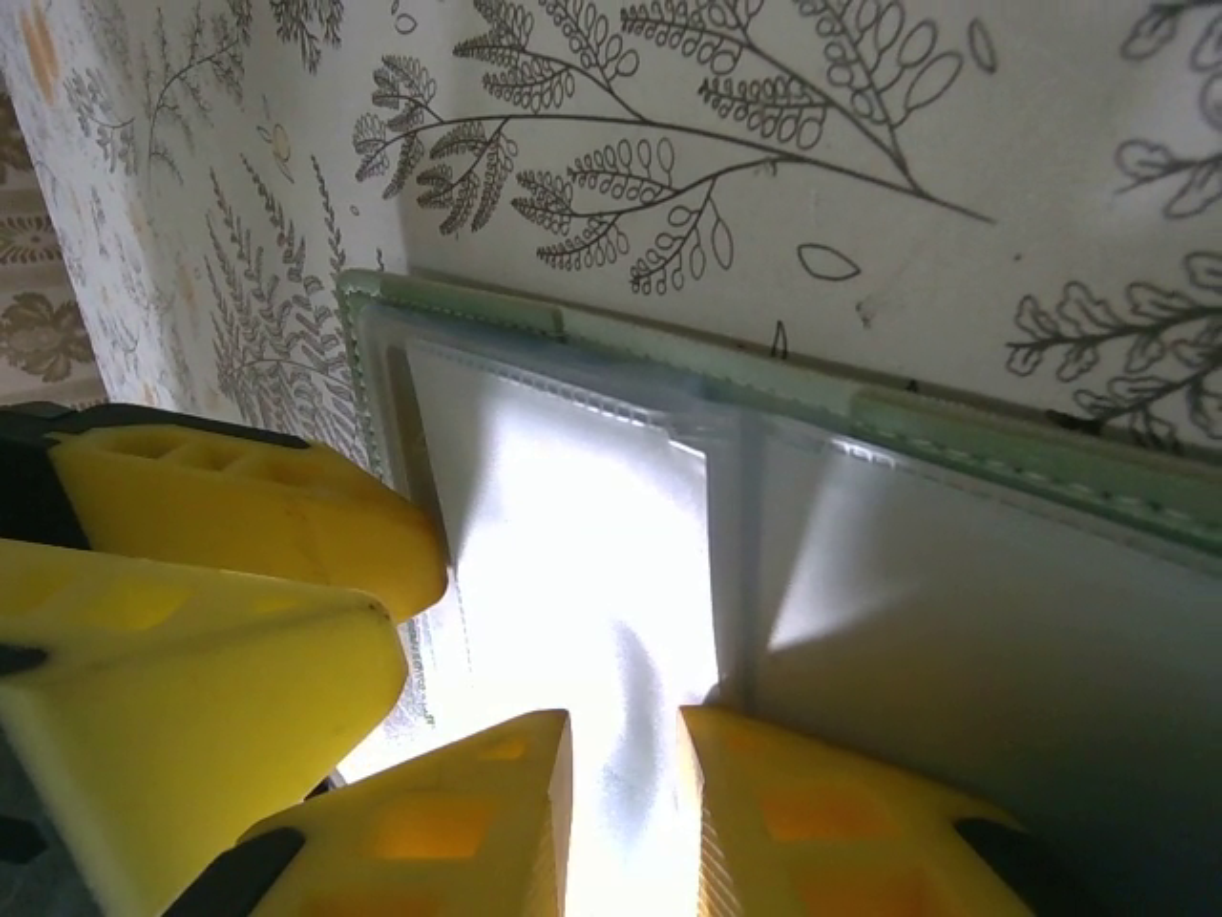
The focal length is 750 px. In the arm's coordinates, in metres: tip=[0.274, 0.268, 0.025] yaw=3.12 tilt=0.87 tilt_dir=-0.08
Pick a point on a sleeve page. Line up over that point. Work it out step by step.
Sleeve page: pixel (575, 537)
Going straight down, the gripper lands at: (691, 699)
Offset right in the image ≈ -0.023 m
Offset up in the image ≈ 0.016 m
Image right, in the arm's axes = (cos(yaw), sin(yaw)) = (cos(3.12), sin(3.12)) = (-1.000, 0.022)
Image up, in the arm's axes = (-sin(yaw), cos(yaw)) = (-0.022, -1.000)
Move = offset right * image right + offset up * image up = -0.023 * (-1.000, 0.022) + 0.016 * (-0.022, -1.000) = (0.023, -0.017) m
New position = tip + move = (0.274, 0.268) + (0.023, -0.017) = (0.297, 0.251) m
Distance to move = sqrt(0.023^2 + (-0.017)^2) = 0.029 m
Lined up to begin with (within 0.02 m)? 0.029 >= 0.02, so no
